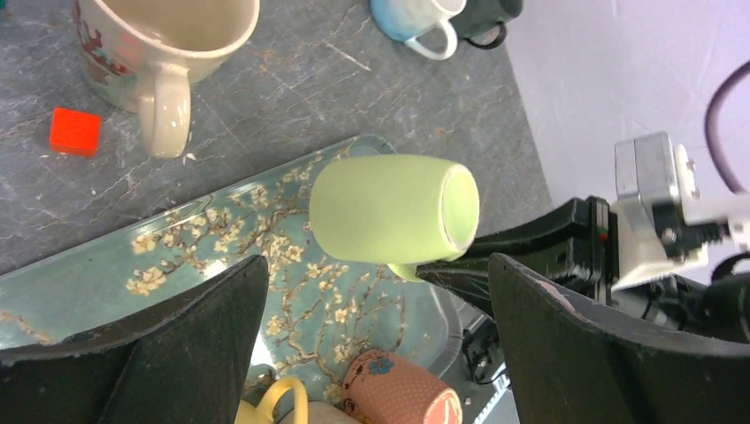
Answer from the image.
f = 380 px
Query: After rotating this photo by 180 degrees, is the coral-pink mug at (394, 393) to the left or right of the handle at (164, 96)?
Result: Left.
Query: Looking from the camera, should the label 'the coral-pink mug is on the left of the handle' be rejected?
Result: Yes.
Query: If you slide a card upward over the picture from the bottom, which of the handle or the coral-pink mug disappears sooner?
Result: The coral-pink mug.
